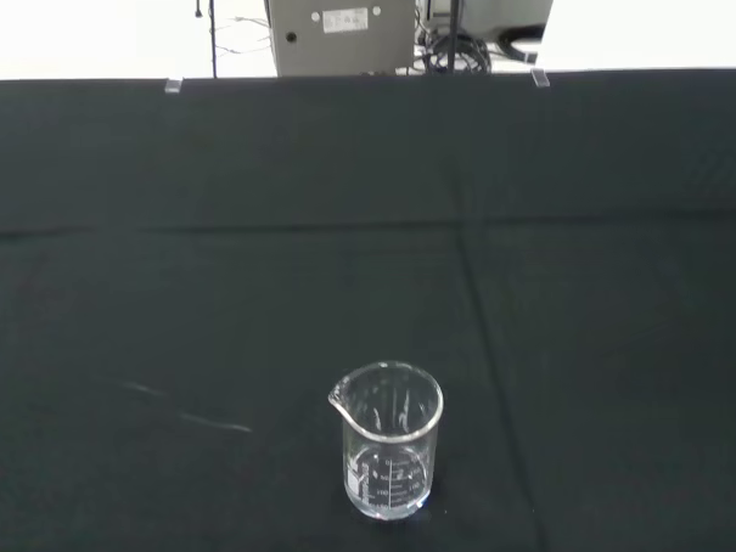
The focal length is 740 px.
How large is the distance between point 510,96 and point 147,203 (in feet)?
1.589

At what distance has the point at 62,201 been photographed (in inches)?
31.38

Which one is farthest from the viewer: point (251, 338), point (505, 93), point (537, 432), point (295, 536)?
point (505, 93)

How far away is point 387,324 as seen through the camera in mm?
665

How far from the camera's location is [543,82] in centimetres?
100.4

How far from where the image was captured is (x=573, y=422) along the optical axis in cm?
58.7

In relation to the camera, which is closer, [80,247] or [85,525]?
[85,525]

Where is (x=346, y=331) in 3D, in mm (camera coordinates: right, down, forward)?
(-19, 49, 659)

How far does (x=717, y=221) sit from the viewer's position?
2.561ft

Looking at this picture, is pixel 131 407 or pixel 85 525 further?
pixel 131 407

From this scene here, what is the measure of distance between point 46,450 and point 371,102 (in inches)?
23.07

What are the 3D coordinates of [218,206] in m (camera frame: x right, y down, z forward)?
(-0.159, -0.075, 0.793)

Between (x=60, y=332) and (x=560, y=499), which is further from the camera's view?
(x=60, y=332)

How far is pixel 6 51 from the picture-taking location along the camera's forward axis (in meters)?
2.555

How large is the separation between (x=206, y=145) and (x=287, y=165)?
0.108 meters

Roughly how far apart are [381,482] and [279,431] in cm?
10.9

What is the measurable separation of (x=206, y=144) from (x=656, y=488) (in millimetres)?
610

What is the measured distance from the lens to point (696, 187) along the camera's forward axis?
2.707 ft

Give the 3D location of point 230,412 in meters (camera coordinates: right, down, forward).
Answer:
(-0.109, 0.109, 0.591)

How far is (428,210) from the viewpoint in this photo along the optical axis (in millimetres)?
790

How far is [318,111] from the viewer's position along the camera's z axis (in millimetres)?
944

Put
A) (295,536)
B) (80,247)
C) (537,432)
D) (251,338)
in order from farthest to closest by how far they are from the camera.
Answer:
(80,247), (251,338), (537,432), (295,536)

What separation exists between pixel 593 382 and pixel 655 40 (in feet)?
4.132
